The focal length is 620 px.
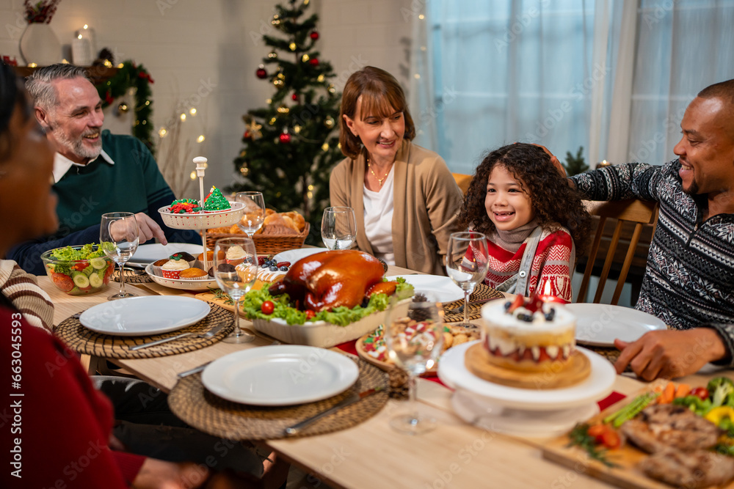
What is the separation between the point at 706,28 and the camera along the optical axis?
327 centimetres

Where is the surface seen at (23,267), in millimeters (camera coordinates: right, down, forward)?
(-1171, 78, 2115)

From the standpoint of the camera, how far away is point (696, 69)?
11.0 ft

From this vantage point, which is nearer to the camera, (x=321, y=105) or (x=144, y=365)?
(x=144, y=365)

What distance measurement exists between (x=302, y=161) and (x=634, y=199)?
277cm

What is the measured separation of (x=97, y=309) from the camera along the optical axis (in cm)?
153

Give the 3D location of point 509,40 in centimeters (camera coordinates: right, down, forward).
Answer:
(95, -136, 413)

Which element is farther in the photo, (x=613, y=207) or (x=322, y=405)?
(x=613, y=207)

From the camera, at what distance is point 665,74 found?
3.47 metres

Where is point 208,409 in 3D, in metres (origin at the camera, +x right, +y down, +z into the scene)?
(-0.27, 0.28, 1.06)

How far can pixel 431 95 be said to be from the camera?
4.68 metres

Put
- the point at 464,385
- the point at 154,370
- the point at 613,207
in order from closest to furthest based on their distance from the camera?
the point at 464,385, the point at 154,370, the point at 613,207

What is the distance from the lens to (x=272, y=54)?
4395mm

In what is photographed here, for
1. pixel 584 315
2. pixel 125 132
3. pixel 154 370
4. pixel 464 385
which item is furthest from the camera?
pixel 125 132

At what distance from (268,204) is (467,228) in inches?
93.8

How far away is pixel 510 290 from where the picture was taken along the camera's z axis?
2.07 metres

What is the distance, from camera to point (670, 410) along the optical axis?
0.97m

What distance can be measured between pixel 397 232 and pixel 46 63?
253 cm

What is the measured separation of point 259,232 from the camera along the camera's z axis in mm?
2258

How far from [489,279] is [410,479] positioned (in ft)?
4.39

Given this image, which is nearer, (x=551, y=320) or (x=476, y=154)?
(x=551, y=320)

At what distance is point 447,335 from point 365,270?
0.84 feet

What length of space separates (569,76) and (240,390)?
3430 mm
